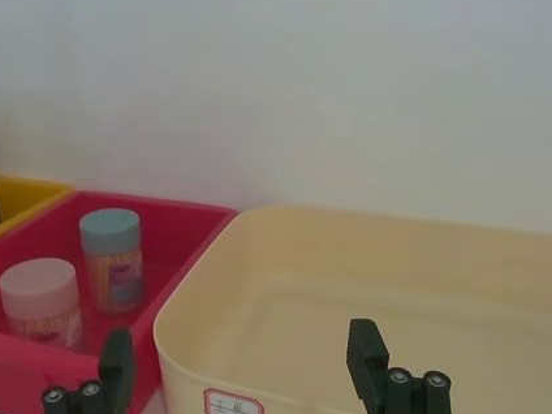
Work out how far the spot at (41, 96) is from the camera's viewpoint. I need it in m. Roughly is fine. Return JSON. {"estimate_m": 0.50}
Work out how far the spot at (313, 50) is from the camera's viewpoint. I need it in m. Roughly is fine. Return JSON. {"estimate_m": 0.43}
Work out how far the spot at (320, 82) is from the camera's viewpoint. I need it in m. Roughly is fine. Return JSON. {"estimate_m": 0.44}
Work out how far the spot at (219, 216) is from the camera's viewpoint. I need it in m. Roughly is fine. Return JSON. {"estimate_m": 0.47}
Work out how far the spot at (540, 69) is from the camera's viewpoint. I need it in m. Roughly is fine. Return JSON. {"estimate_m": 0.40}
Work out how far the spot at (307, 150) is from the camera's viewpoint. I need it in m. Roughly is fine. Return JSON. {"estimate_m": 0.46}
